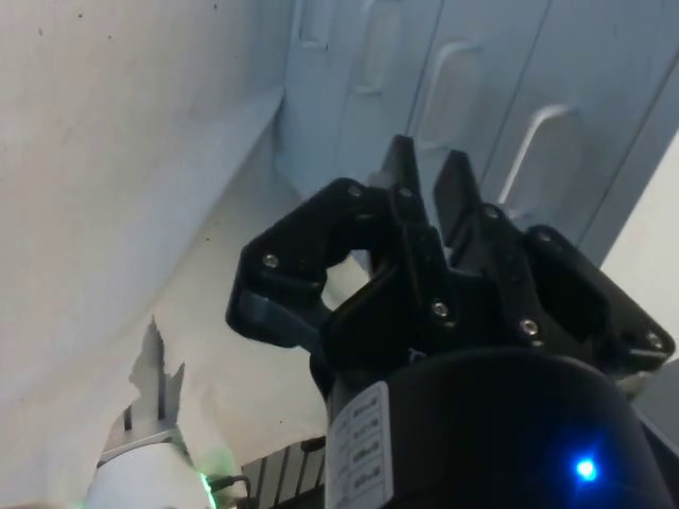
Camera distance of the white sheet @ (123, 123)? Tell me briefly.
Roughly 52.5 centimetres.
